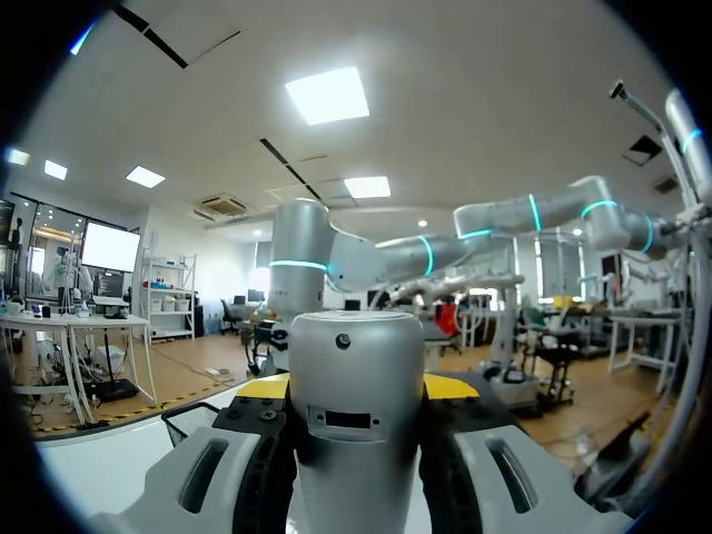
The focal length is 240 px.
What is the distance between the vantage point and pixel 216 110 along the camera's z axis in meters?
1.479

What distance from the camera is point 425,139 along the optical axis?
215.3 cm

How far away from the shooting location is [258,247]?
5.638m

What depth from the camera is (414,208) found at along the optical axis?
389.7 cm

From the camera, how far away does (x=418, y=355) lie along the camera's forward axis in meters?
0.082

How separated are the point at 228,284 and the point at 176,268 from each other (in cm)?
171.5

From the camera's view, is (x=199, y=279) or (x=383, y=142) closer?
(x=383, y=142)

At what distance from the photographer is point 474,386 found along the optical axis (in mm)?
562

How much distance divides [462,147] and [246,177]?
282.6cm

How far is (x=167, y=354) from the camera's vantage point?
2.522 metres

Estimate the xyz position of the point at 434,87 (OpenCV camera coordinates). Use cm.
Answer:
(59.3, -152.7, 139.6)

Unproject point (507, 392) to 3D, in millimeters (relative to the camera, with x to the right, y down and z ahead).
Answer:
(1210, 968, 1499)

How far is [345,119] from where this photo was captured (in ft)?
6.188

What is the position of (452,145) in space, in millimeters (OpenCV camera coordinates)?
(1001, -1435, 2181)

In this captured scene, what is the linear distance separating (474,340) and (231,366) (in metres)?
4.550

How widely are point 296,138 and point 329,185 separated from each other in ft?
3.878

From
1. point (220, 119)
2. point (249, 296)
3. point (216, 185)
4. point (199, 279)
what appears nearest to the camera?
point (220, 119)

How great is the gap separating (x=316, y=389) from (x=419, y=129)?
2511mm

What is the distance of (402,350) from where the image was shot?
0.249 feet

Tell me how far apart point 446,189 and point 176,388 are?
170.85 inches

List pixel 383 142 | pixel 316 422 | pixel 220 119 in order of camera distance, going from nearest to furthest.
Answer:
pixel 316 422
pixel 220 119
pixel 383 142

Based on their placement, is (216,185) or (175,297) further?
(175,297)
